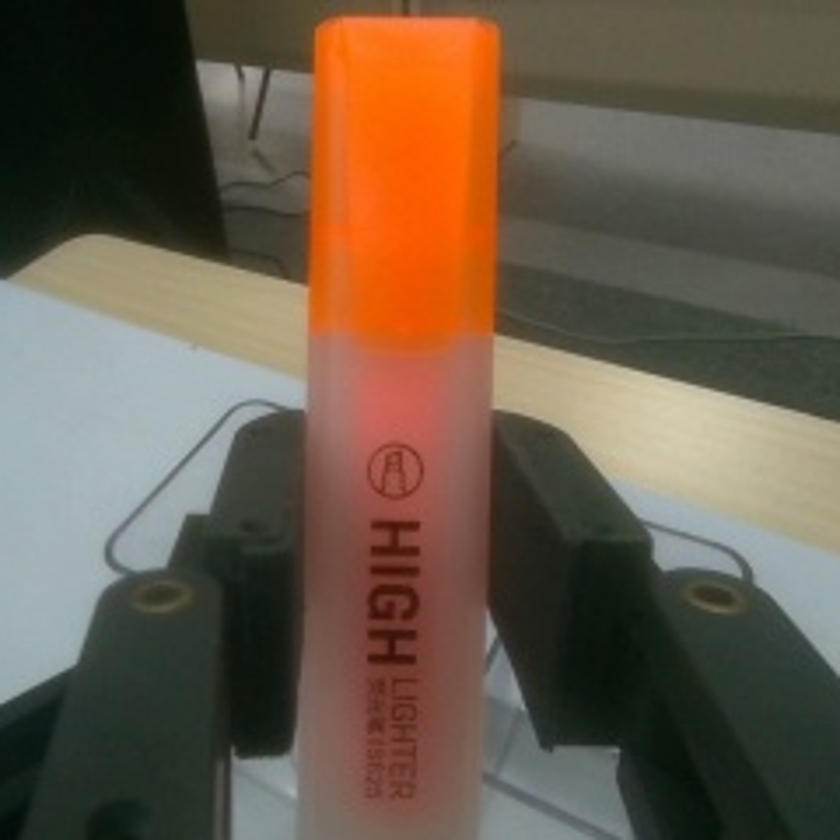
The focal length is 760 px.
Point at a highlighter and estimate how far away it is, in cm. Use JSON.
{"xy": [404, 68], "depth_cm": 8.1}
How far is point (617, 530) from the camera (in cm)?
6.7
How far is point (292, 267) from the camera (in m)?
1.75
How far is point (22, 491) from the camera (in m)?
0.34
